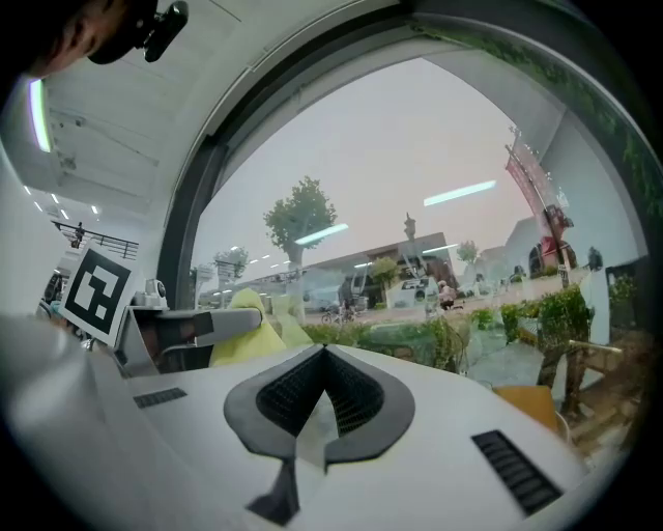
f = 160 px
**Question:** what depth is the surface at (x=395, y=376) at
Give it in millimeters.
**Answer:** Approx. 104 millimeters.

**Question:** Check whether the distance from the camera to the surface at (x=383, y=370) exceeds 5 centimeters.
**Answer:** Yes.

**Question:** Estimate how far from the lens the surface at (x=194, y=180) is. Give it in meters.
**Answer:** Approx. 0.792 meters.

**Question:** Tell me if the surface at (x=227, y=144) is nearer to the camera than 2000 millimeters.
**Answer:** Yes.

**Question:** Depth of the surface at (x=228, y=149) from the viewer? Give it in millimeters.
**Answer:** Approx. 1011 millimeters.

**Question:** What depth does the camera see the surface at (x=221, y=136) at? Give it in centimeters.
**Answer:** Approx. 89.8 centimeters.

